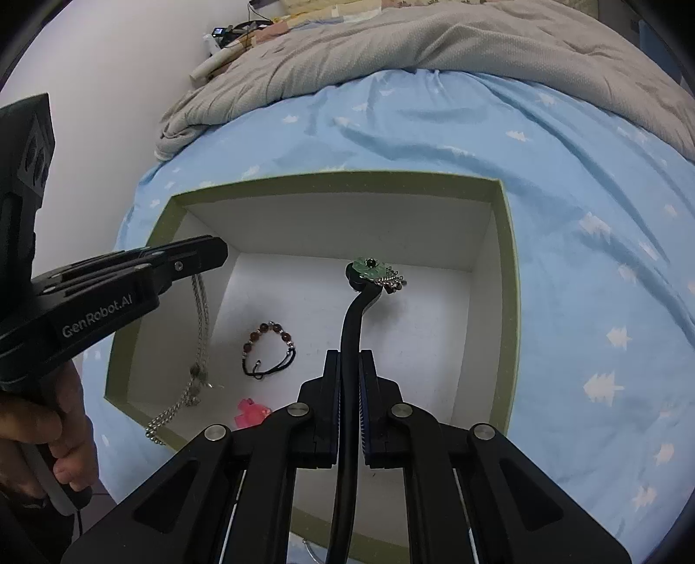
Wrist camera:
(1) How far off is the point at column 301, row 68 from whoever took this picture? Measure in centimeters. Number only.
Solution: 36.2
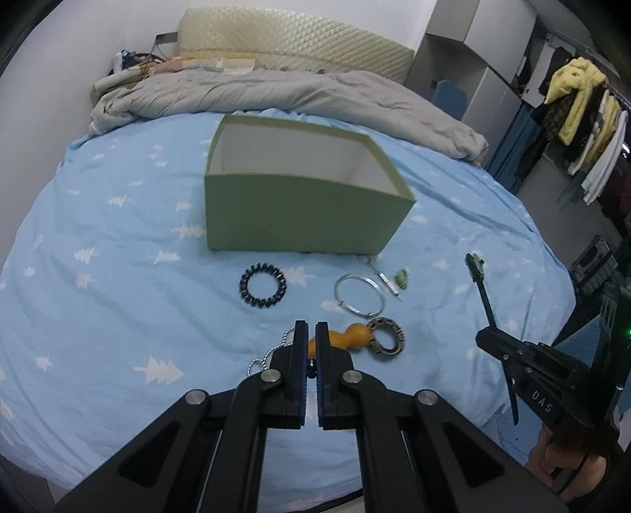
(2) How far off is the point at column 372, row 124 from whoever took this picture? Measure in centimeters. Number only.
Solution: 71.1
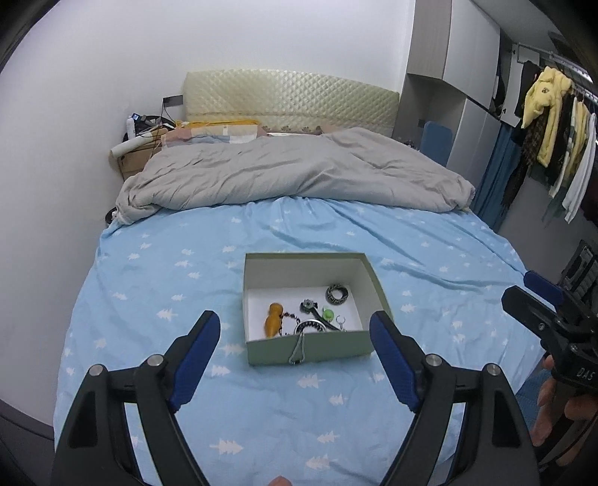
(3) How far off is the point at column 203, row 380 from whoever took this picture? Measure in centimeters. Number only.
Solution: 33.2
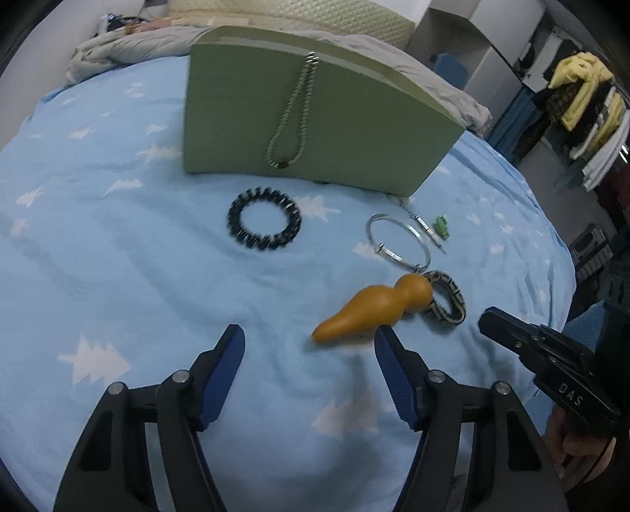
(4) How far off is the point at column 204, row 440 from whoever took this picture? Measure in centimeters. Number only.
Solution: 8.6
